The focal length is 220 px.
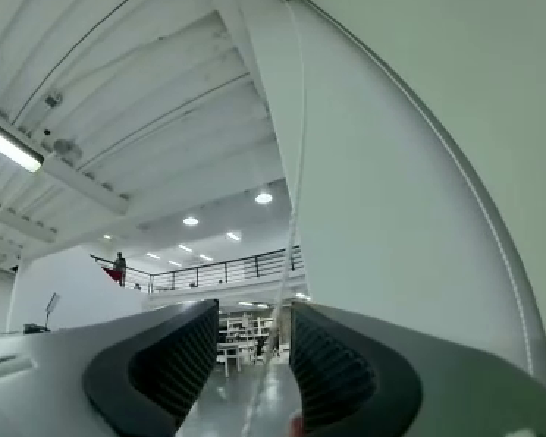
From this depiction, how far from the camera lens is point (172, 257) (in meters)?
5.233

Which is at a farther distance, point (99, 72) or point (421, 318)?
point (99, 72)

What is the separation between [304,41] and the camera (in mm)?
407

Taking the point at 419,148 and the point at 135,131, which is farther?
the point at 135,131

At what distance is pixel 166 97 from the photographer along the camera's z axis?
1.182 m

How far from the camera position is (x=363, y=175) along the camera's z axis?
0.251 meters

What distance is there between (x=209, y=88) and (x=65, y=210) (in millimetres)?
2457

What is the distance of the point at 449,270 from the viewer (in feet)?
0.600

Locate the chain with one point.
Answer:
(245, 430)

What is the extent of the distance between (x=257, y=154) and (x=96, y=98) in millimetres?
1250

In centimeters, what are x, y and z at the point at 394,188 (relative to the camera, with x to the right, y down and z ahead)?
(13.6, -3.2, 23.2)

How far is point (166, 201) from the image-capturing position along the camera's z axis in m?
1.910

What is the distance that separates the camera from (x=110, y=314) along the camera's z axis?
14.177 feet

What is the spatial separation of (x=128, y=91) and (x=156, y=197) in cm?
108.2

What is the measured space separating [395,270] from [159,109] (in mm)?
1562

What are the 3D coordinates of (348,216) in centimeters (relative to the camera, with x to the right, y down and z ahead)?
(8.4, -0.2, 24.1)

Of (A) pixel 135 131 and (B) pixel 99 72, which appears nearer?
(B) pixel 99 72

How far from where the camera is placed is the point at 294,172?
0.932 ft
